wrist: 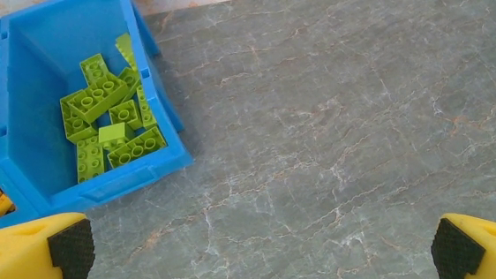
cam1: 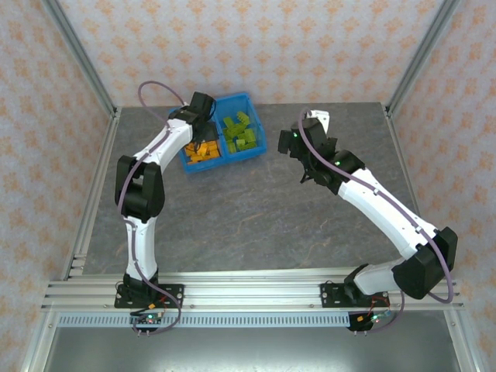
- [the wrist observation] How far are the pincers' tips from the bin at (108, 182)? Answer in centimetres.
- 29.7 centimetres
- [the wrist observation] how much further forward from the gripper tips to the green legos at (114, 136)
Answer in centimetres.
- 26.8 centimetres
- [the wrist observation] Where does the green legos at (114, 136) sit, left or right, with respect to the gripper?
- left
